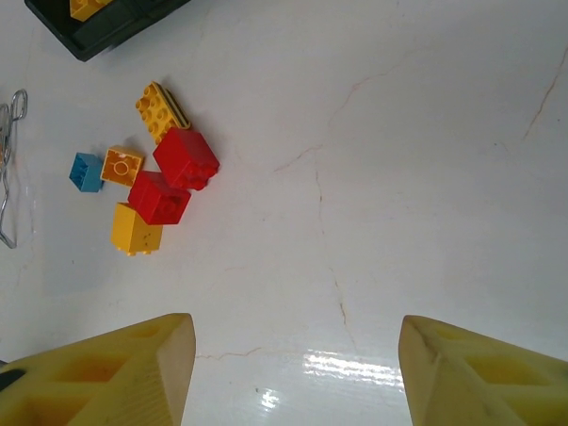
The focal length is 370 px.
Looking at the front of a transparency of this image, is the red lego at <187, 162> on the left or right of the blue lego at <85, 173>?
Right
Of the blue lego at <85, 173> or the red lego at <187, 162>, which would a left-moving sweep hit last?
The blue lego
